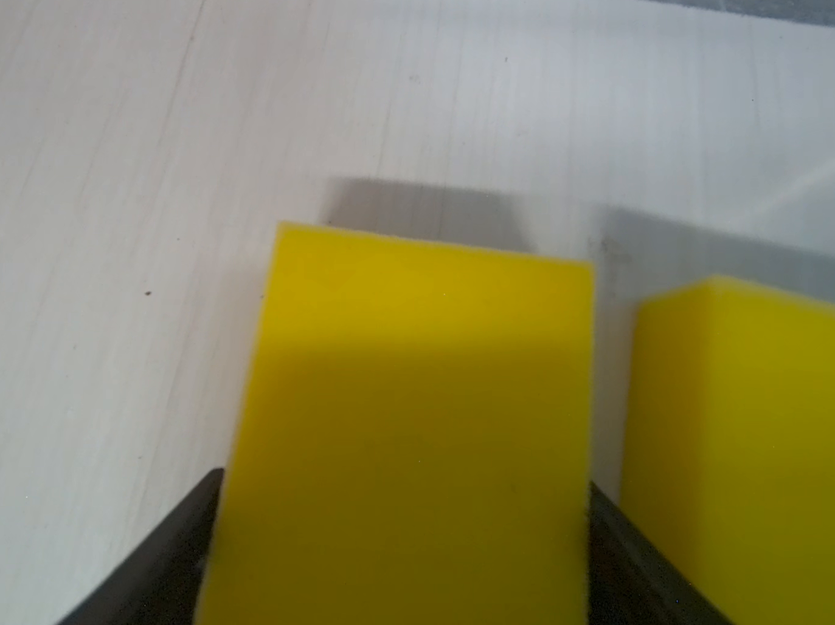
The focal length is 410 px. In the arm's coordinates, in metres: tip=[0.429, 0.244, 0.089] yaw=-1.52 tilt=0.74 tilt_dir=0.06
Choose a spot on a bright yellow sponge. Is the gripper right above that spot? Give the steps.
Bright yellow sponge: pixel (418, 377)
Where the gripper would land: (396, 489)
Offset right in the picture ≈ 0.004 m
Offset up in the picture ≈ 0.023 m
Picture right, in the arm's axes = (cos(yaw), sin(yaw)) = (cos(-1.52), sin(-1.52)) = (0.051, -0.999)
Picture up, in the arm's axes = (-sin(yaw), cos(yaw)) = (0.999, 0.051)
Move = offset right × picture right + offset up × picture up = 0.004 × (0.051, -0.999) + 0.023 × (0.999, 0.051) = (0.023, -0.003) m
New position = tip + move = (0.429, 0.244) + (0.023, -0.003) = (0.452, 0.241) m
Distance to move = √(0.023² + (-0.003)²) = 0.023 m
Lined up (within 0.02 m)? 0.023 ≥ 0.02, so no
